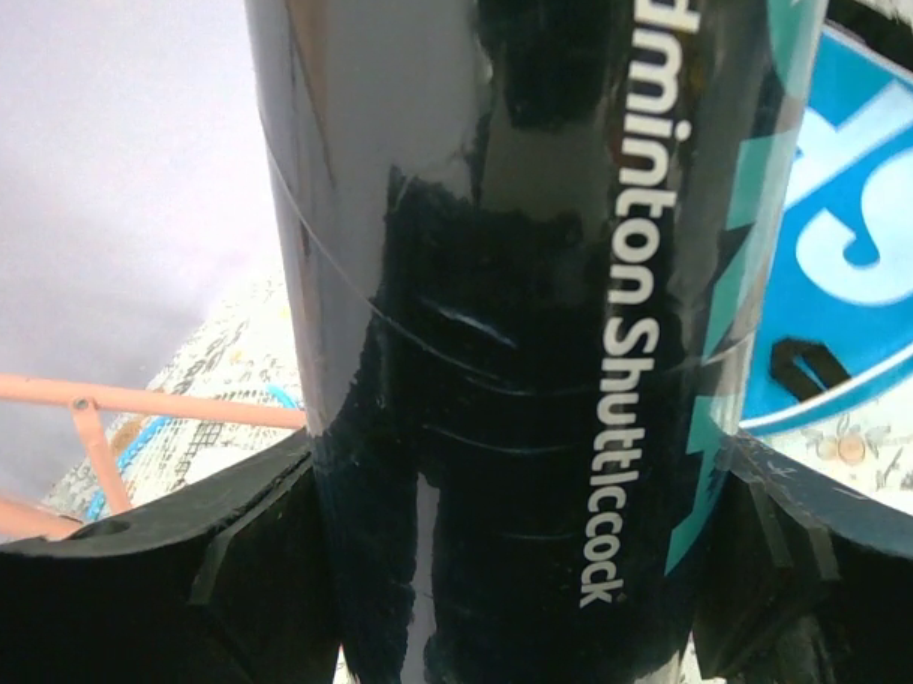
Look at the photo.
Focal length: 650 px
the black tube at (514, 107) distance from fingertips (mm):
101
